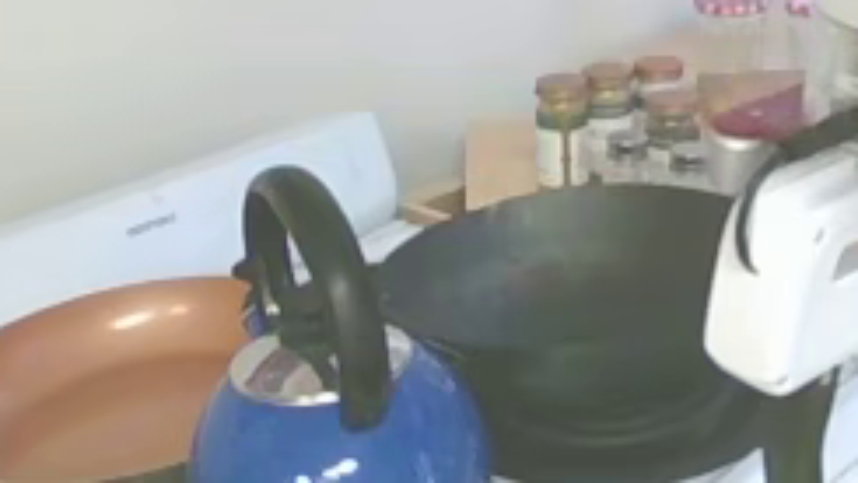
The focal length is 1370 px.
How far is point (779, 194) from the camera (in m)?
0.48
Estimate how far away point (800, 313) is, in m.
0.49
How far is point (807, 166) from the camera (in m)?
0.49
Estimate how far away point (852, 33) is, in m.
0.50
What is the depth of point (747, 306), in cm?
49.6
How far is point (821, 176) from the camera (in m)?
0.49
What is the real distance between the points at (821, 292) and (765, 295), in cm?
2.4
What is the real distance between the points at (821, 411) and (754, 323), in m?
0.07
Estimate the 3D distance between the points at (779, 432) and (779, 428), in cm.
0.2
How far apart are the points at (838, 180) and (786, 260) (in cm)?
3.6
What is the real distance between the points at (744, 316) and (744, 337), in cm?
0.8
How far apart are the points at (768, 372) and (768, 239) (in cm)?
5.1
